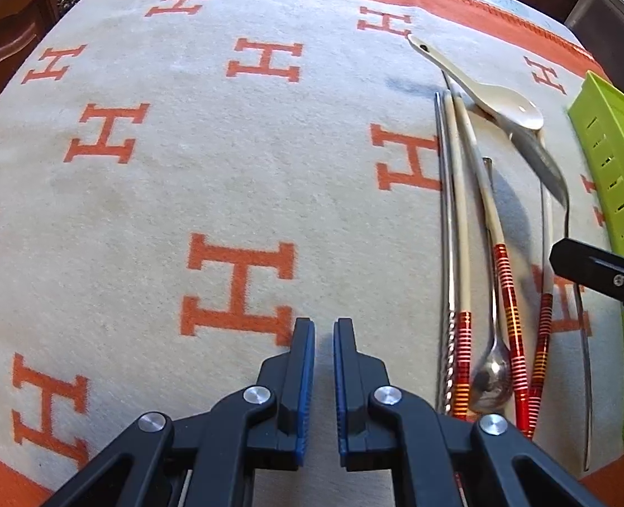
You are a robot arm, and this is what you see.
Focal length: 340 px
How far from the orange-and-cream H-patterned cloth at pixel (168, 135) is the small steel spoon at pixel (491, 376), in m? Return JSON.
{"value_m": 0.198}
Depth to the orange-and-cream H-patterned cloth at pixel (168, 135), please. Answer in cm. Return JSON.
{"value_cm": 16.3}
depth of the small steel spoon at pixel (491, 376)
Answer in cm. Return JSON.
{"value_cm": 13.3}
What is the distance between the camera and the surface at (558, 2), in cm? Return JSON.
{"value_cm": 57.6}
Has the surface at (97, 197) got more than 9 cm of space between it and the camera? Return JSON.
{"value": true}
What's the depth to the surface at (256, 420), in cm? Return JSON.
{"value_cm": 7.6}
